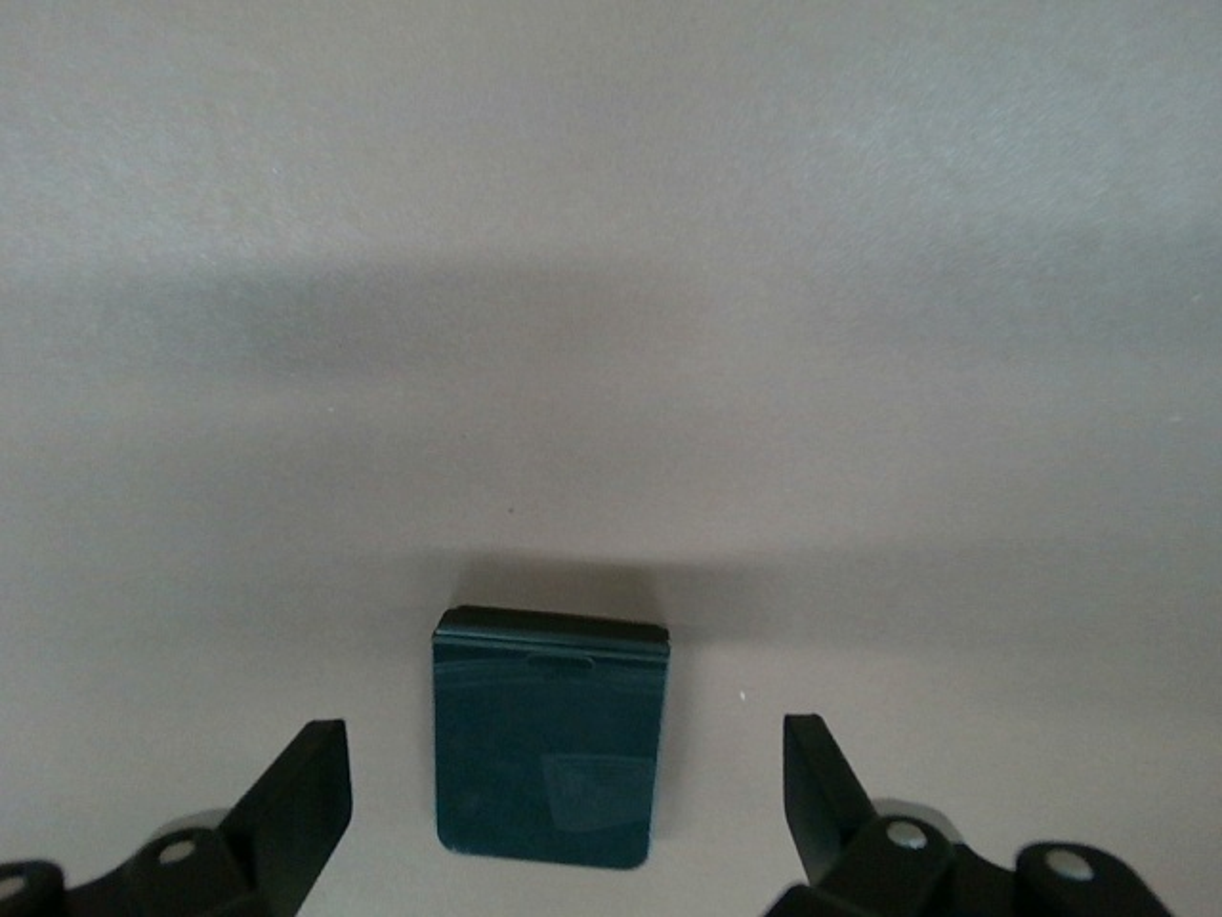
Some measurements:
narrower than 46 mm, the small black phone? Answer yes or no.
No.

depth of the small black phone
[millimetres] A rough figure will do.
223

